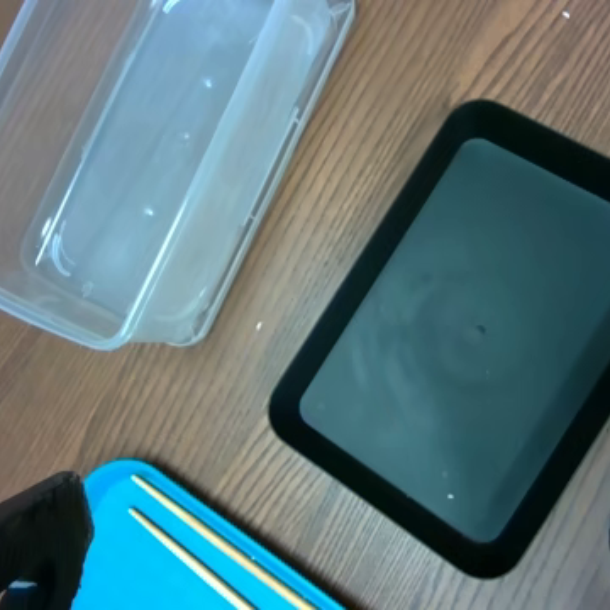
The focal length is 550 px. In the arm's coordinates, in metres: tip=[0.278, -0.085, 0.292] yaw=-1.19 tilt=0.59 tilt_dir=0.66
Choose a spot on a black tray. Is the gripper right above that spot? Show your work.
Black tray: pixel (466, 383)
Where the gripper would land: (426, 409)
Offset right in the picture ≈ 0.029 m
Offset up in the picture ≈ 0.019 m
Picture right, in the arm's axes = (cos(yaw), sin(yaw)) = (cos(-1.19), sin(-1.19)) = (0.372, -0.928)
Picture up, in the arm's axes = (-sin(yaw), cos(yaw)) = (0.928, 0.372)
Move = offset right × picture right + offset up × picture up = 0.029 × (0.372, -0.928) + 0.019 × (0.928, 0.372) = (0.028, -0.020) m
Target = tip + move = (0.278, -0.085) + (0.028, -0.020) = (0.306, -0.105) m
Distance to move = √(0.028² + (-0.020)²) = 0.034 m
Lined up (within 0.02 m)? 0.034 ≥ 0.02, so no
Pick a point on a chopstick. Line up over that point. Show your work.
Chopstick: pixel (244, 561)
Where the gripper would land: (426, 409)
Offset right in the picture ≈ -0.130 m
Offset up in the picture ≈ -0.110 m
Picture right, in the arm's axes = (cos(yaw), sin(yaw)) = (cos(-1.19), sin(-1.19)) = (0.372, -0.928)
Picture up, in the arm's axes = (-sin(yaw), cos(yaw)) = (0.928, 0.372)
Move = offset right × picture right + offset up × picture up = -0.130 × (0.372, -0.928) + (-0.110) × (0.928, 0.372) = (-0.150, 0.080) m
Target = tip + move = (0.278, -0.085) + (-0.150, 0.080) = (0.128, -0.005) m
Distance to move = √((-0.150)² + 0.080²) = 0.170 m
Already lined up (within 0.02 m)? 0.170 ≥ 0.02, so no
